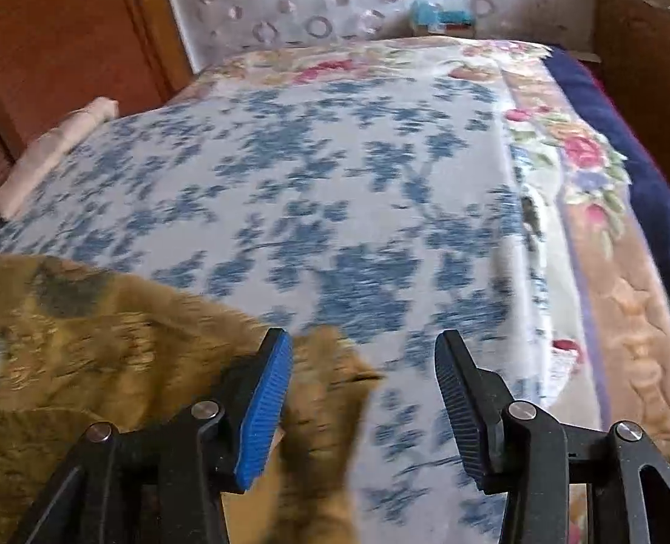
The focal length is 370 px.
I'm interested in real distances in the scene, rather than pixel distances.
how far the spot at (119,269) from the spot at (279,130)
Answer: 168 mm.
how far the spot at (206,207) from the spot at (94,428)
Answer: 194 mm.
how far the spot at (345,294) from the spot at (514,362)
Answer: 82 mm.
